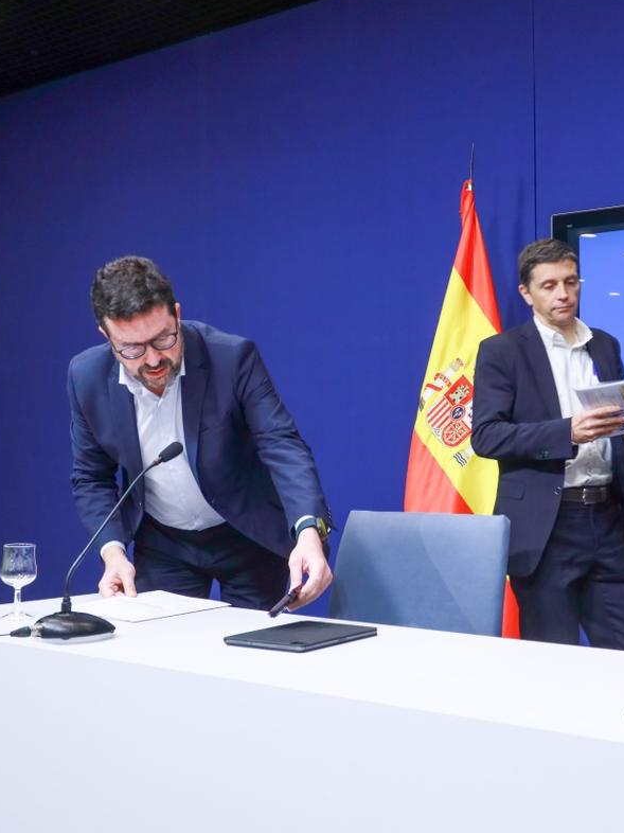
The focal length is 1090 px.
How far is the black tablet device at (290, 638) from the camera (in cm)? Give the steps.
Edge pixels: (223, 640), (376, 628)
True size: about 25.5 cm
Apparent size = sqrt((376 - 223)^2 + (640 - 628)^2) = 153 px
Depth = focal length * true size / apparent size = 1090 * 25.5 / 153 = 181.7 cm
